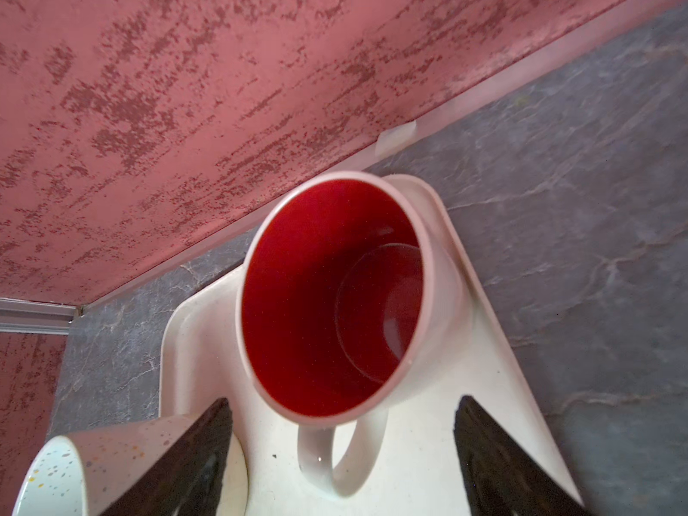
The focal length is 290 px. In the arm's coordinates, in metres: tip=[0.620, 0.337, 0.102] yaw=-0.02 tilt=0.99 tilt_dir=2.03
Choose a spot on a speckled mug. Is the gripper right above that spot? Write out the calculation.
Speckled mug: pixel (84, 468)
Going straight down, the gripper lands at: (335, 416)
Gap right in the picture ≈ -0.121 m
Gap up in the picture ≈ -0.025 m
Picture right, in the arm's axes = (cos(yaw), sin(yaw)) = (cos(-0.02), sin(-0.02)) = (1.000, -0.020)
Picture up, in the arm's axes = (-sin(yaw), cos(yaw)) = (0.020, 1.000)
Move = gap right × picture right + gap up × picture up = -0.121 × (1.000, -0.020) + (-0.025) × (0.020, 1.000) = (-0.121, -0.023) m
Target = tip + move = (0.620, 0.337) + (-0.121, -0.023) = (0.499, 0.314) m
Length of the move = √((-0.121)² + (-0.023)²) = 0.123 m
Lined up (within 0.02 m)? 0.123 ≥ 0.02, so no
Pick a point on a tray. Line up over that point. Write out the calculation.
Tray: pixel (414, 482)
Going straight down, the gripper lands at: (335, 416)
Gap right in the picture ≈ -0.006 m, ignoring height (the point only appears right of the landing spot because of the viewpoint)
Gap up in the picture ≈ -0.036 m
Picture right, in the arm's axes = (cos(yaw), sin(yaw)) = (cos(-0.02), sin(-0.02)) = (1.000, -0.020)
Picture up, in the arm's axes = (-sin(yaw), cos(yaw)) = (0.020, 1.000)
Move = gap right × picture right + gap up × picture up = -0.006 × (1.000, -0.020) + (-0.036) × (0.020, 1.000) = (-0.007, -0.036) m
Target = tip + move = (0.620, 0.337) + (-0.007, -0.036) = (0.613, 0.301) m
Length of the move = √((-0.007)² + (-0.036)²) = 0.037 m
Lined up already (within 0.02 m)? 0.037 ≥ 0.02, so no
